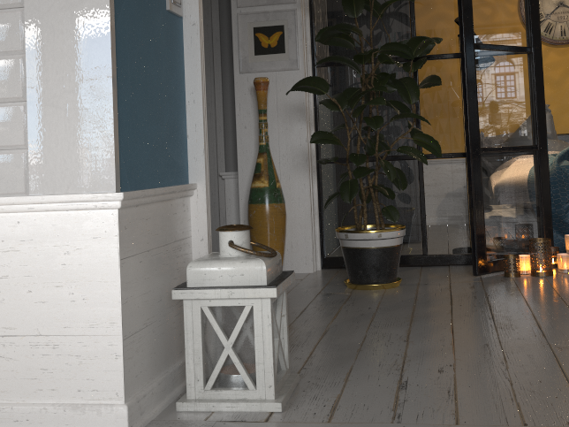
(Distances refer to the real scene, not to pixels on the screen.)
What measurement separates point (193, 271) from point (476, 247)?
7.48ft

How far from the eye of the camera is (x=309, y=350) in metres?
2.75

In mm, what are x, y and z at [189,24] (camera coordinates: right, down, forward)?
(-307, -606, 2472)

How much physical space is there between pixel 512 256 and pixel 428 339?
139cm

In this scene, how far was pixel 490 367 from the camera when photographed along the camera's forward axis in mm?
2435

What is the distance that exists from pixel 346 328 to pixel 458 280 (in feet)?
3.85

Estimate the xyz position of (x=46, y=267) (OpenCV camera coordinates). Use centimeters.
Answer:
(-60, 13, 202)

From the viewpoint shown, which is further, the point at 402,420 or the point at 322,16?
the point at 322,16

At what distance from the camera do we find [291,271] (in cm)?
235

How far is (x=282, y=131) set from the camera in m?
4.55

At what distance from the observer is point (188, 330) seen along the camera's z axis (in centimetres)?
217

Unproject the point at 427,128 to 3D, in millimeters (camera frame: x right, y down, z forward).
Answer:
(835, -494, 4530)

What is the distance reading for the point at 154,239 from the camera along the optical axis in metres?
2.21

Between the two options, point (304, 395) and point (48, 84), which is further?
point (304, 395)

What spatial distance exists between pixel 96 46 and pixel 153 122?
344 millimetres

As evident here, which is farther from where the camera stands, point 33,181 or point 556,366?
point 556,366

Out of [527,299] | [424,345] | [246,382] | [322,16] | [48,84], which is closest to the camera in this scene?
[48,84]

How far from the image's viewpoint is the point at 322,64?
4.62 m

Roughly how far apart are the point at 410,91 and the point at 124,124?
2.41 metres

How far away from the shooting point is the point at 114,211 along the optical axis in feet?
6.47

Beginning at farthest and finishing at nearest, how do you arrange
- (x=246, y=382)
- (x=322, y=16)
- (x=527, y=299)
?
(x=322, y=16)
(x=527, y=299)
(x=246, y=382)

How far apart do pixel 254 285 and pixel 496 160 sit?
7.92 ft

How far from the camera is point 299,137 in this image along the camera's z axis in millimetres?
4529
